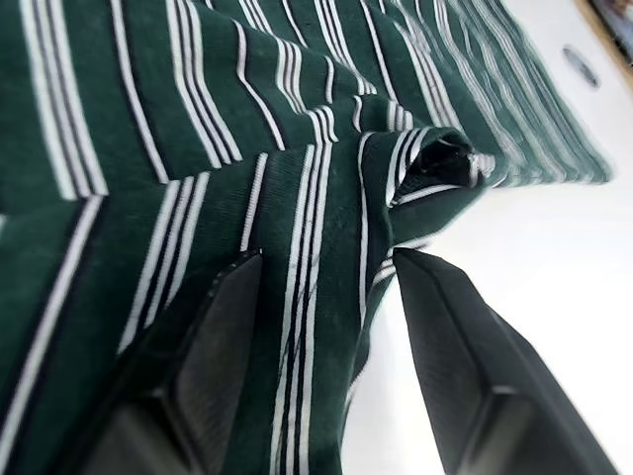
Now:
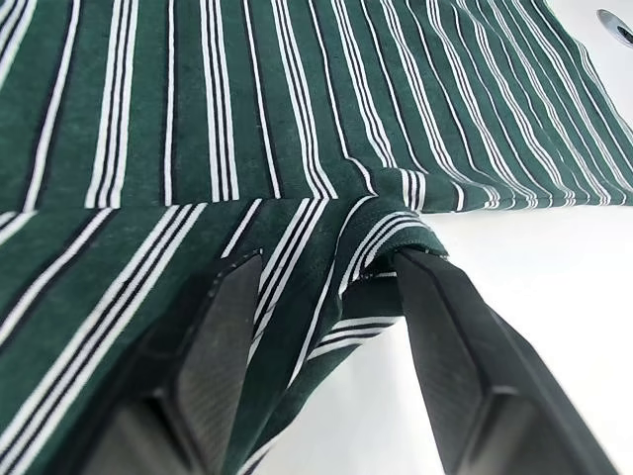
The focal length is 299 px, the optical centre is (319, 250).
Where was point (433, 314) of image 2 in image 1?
on the gripper
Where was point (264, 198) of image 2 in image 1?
moved
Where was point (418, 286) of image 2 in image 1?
on the gripper
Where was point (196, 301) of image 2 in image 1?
on the gripper
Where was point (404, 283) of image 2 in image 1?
on the gripper
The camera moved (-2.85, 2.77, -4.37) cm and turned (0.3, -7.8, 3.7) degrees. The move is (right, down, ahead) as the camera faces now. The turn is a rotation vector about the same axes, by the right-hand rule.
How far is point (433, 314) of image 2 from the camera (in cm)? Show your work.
Same point in image 1: it moves with the camera, so can't triangulate
Estimated depth ≈ 6.9 cm
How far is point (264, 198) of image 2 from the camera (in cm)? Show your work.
Same point in image 1: it moved, so can't triangulate
Estimated depth ≈ 12.0 cm
